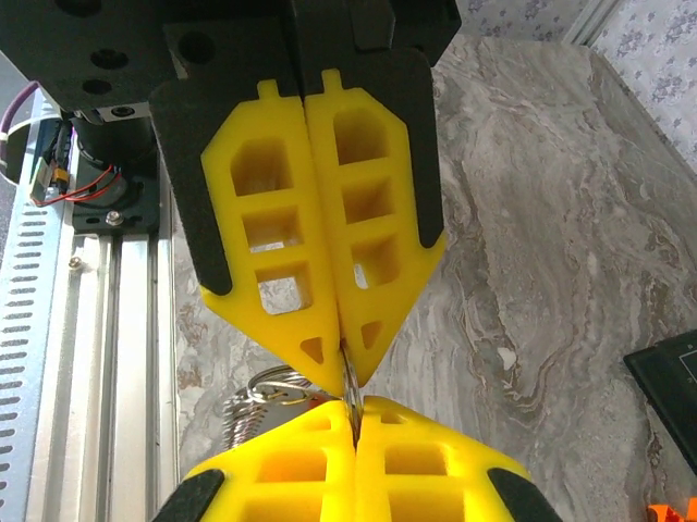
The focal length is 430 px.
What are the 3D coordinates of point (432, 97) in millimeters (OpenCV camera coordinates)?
(16, -32, 83)

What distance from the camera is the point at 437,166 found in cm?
8.6

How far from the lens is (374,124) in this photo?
82mm

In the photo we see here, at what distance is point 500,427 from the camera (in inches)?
14.26

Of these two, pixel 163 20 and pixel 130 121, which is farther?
pixel 130 121

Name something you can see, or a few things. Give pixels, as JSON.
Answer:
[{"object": "ring", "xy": [351, 387]}, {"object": "coil", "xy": [256, 404]}]

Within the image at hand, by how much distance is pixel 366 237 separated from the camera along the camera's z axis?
0.085 metres

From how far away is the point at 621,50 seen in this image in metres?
0.739

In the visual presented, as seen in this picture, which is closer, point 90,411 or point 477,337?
point 90,411

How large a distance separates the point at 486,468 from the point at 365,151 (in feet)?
0.201

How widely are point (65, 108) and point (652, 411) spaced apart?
0.500 m

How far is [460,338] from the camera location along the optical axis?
15.67 inches

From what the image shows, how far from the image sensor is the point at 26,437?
28.8 cm

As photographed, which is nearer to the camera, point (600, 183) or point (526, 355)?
point (526, 355)

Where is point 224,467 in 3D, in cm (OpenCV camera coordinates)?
(-1.9, 3.2, 6.5)

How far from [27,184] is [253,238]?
41.3 cm

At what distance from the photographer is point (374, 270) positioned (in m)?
0.096

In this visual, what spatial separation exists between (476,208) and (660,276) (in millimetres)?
235
